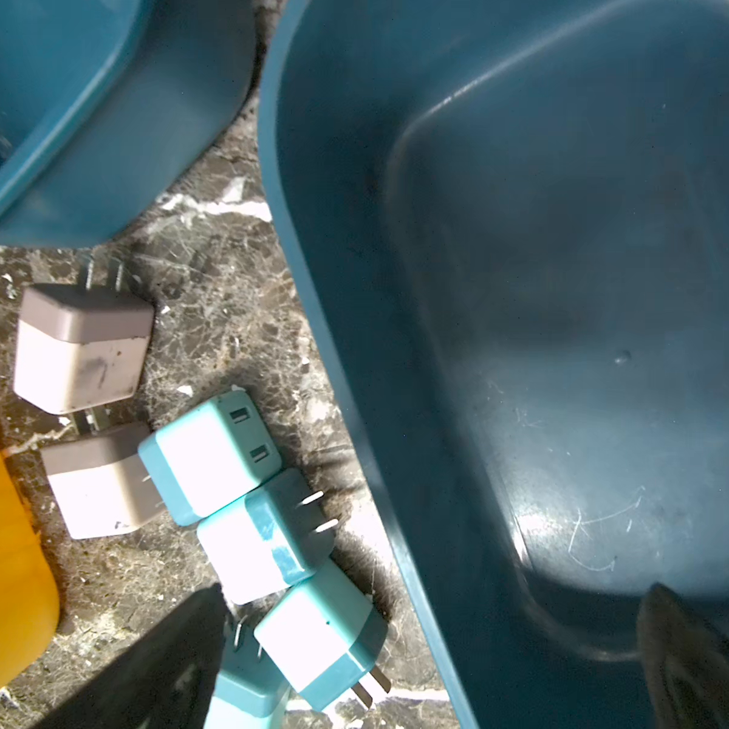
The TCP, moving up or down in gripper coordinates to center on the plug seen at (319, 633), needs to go 8cm down.
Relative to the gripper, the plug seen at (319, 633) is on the left.
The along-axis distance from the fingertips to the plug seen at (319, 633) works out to 5cm.
